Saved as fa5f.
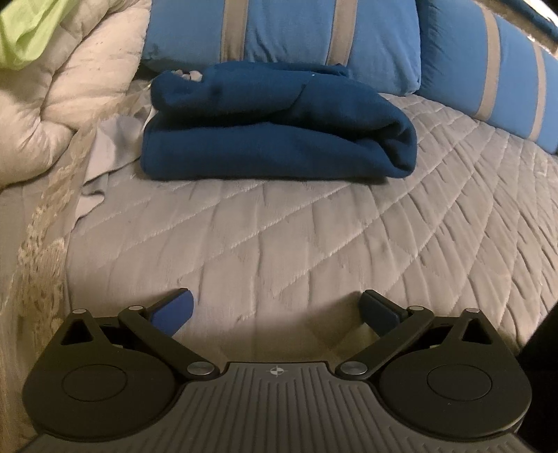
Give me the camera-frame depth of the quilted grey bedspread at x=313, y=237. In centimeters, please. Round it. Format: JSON {"value_cm": 17}
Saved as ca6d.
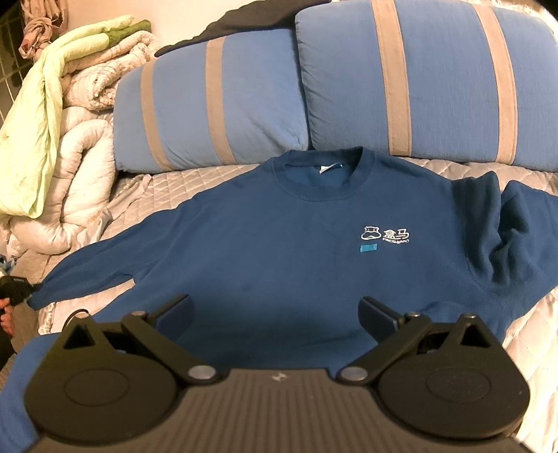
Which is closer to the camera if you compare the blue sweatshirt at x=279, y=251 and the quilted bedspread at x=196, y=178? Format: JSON {"value": "blue sweatshirt"}
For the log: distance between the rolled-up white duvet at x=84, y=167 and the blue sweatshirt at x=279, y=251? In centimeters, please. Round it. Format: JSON {"value_cm": 60}
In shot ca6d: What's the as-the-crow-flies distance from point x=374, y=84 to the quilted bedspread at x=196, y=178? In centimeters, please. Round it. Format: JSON {"value_cm": 44}
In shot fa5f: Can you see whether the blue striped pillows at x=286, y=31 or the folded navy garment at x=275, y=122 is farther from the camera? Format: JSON {"value": "blue striped pillows"}
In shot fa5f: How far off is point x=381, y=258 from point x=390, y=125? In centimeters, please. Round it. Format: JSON {"value_cm": 11}
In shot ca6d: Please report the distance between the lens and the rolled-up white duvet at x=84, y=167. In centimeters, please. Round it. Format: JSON {"value_cm": 54}
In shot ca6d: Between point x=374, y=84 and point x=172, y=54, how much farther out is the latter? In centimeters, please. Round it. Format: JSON {"value_cm": 11}
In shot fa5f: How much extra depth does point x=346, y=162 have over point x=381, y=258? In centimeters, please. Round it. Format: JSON {"value_cm": 3}
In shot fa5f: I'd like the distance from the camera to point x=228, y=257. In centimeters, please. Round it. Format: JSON {"value_cm": 16}
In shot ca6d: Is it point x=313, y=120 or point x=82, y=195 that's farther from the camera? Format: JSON {"value": "point x=82, y=195"}
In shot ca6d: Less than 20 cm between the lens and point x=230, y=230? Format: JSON {"value": false}
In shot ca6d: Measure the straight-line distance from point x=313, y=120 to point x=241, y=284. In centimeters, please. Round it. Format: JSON {"value_cm": 34}
